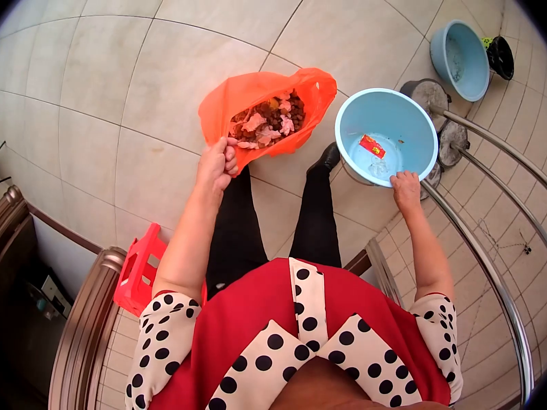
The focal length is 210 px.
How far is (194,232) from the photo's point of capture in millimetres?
342

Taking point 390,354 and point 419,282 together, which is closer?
point 390,354

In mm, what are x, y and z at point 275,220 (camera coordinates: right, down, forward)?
(12, 86, 1191)

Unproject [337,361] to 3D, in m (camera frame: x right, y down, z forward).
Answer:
(0.064, 0.150, 0.156)

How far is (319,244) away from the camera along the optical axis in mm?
705

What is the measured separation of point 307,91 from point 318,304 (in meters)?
0.661

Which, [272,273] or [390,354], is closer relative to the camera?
[390,354]

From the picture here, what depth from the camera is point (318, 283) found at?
0.235 meters

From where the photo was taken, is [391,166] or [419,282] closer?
[419,282]

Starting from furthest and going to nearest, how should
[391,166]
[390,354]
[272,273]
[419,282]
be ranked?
1. [391,166]
2. [419,282]
3. [272,273]
4. [390,354]

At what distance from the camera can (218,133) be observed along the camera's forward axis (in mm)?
423

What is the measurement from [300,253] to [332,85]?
0.566m

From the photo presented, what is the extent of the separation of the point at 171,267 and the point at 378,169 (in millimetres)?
790

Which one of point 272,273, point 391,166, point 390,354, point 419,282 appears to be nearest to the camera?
point 390,354

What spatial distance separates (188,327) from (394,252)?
1.438 m

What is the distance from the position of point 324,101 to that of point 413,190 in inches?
16.19

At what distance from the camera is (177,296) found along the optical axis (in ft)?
0.861

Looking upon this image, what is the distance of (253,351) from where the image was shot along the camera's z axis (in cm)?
16.4

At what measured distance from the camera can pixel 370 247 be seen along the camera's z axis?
1.475 meters

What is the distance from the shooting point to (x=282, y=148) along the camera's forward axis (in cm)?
65.3

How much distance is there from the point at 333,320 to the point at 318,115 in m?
0.645

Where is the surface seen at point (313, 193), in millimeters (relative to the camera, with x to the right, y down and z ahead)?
(178, -52, 921)

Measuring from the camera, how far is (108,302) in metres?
1.094
